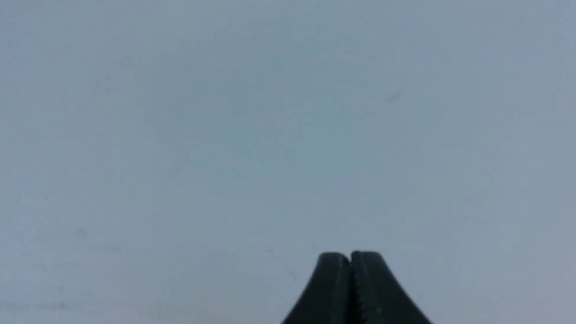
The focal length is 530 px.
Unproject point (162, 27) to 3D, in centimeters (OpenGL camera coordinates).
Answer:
(-6.6, 7.1, -28.8)

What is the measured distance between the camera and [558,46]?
0.890ft

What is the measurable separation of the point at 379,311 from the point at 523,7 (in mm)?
238

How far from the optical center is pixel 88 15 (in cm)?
29.0

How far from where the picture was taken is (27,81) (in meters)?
0.297

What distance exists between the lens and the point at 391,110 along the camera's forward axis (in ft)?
0.928

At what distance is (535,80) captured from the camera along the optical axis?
0.900 ft

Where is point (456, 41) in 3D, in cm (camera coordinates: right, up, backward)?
(8.9, 6.4, -27.6)

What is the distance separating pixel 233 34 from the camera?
285 mm

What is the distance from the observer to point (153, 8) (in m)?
0.287

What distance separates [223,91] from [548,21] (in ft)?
0.577

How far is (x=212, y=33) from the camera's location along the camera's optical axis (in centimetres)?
28.6

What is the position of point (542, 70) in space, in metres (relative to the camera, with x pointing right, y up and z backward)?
(0.135, 0.049, -0.273)

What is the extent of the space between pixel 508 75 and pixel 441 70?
3.5 centimetres

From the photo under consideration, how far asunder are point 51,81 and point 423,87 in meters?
0.199

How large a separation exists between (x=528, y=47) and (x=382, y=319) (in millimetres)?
235

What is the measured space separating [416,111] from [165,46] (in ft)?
0.454

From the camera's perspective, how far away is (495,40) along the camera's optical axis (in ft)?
0.898
